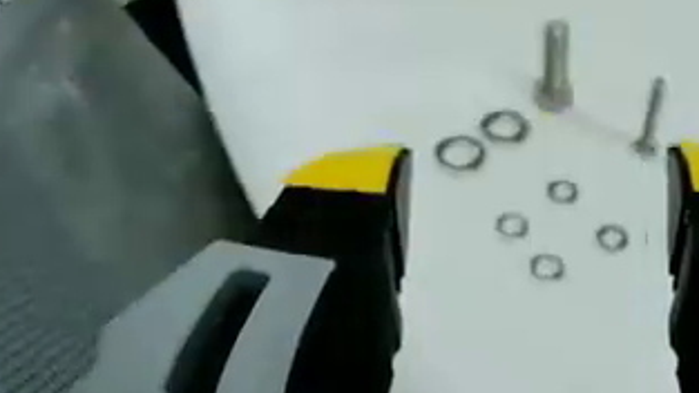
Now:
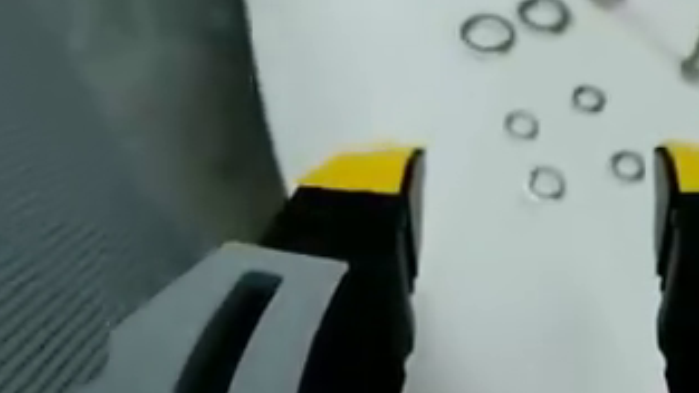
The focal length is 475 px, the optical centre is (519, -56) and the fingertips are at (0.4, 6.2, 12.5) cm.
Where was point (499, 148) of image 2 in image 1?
[494, 248]
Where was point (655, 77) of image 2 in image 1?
[615, 160]
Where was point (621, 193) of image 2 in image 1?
[611, 260]
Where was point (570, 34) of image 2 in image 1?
[530, 140]
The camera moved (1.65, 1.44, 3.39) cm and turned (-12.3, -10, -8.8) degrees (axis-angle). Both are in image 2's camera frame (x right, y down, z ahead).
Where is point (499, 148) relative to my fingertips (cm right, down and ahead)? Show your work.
Match in image 1: (494, 248)
Lens distortion: too large to triangulate
Depth ≈ 21.6 cm
Right of the camera ≈ -1.0 cm
Down from the camera ≈ 9.9 cm
From the fingertips = (right, down, depth) − fingertips = (-1.0, 9.9, 21.6) − (0.4, 6.2, 12.5) = (-1.4, 3.7, 9.1) cm
Would closing now pinch that exact spot? no
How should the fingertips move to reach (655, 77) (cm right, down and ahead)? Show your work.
Match in image 1: (615, 160)
Lens distortion: too large to triangulate
Depth ≈ 25.9 cm
Right of the camera ≈ 7.8 cm
Down from the camera ≈ 7.7 cm
From the fingertips = (right, down, depth) − fingertips = (7.8, 7.7, 25.9) − (0.4, 6.2, 12.5) = (7.4, 1.5, 13.4) cm
Would closing now pinch that exact spot? no
